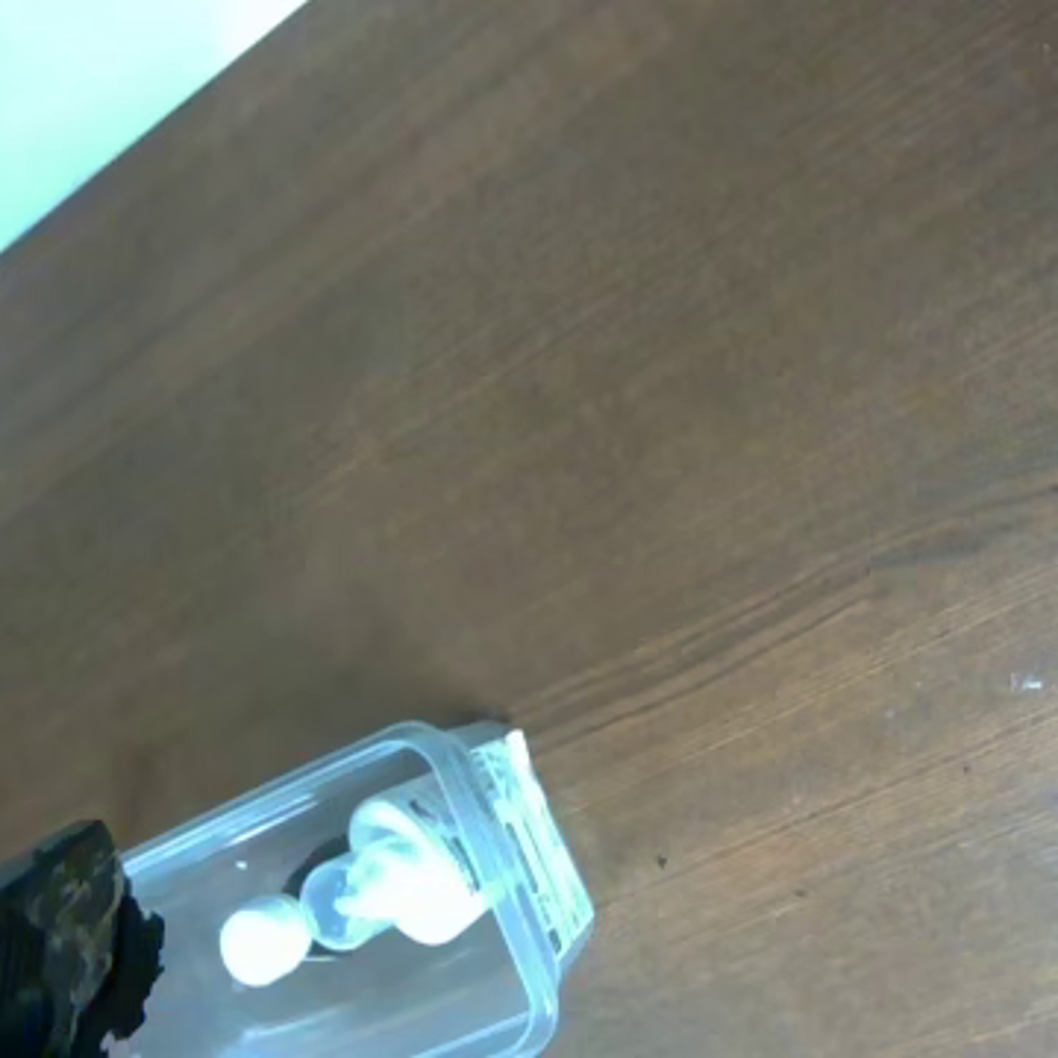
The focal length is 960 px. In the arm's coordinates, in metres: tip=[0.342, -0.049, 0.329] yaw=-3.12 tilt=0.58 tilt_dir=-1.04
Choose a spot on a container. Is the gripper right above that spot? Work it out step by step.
Container: at (395, 997)
Going straight down, the gripper lands at: (817, 656)
Offset right in the picture ≈ -0.209 m
Offset up in the picture ≈ -0.177 m
Picture right, in the arm's axes = (cos(yaw), sin(yaw)) = (cos(-3.12), sin(-3.12)) = (-1.000, -0.022)
Picture up, in the arm's axes = (-sin(yaw), cos(yaw)) = (0.022, -1.000)
Move = offset right * picture right + offset up * picture up = -0.209 * (-1.000, -0.022) + (-0.177) * (0.022, -1.000) = (0.205, 0.182) m
Target = tip + move = (0.342, -0.049) + (0.205, 0.182) = (0.547, 0.133) m
Distance to move = sqrt(0.205^2 + 0.182^2) = 0.274 m
Lined up (within 0.02 m)? 0.274 >= 0.02, so no
